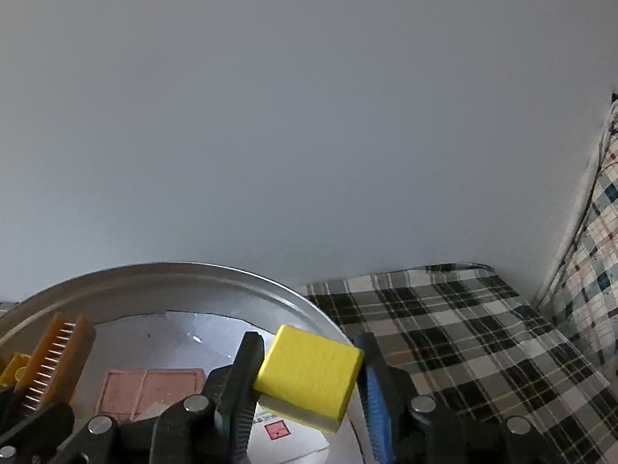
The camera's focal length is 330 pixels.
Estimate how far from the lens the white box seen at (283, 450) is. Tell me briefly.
The range from the camera to the white box seen at (283, 450) is 5.6 in.

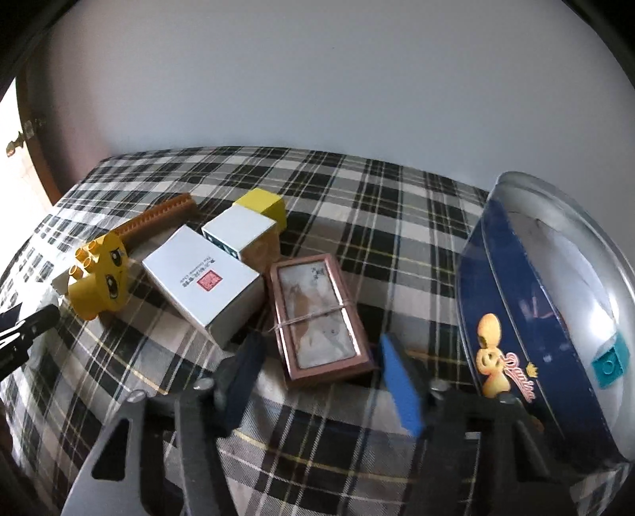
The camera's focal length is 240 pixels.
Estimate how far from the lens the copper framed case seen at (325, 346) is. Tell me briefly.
The range from the camera to the copper framed case seen at (325, 346) is 4.3 in.

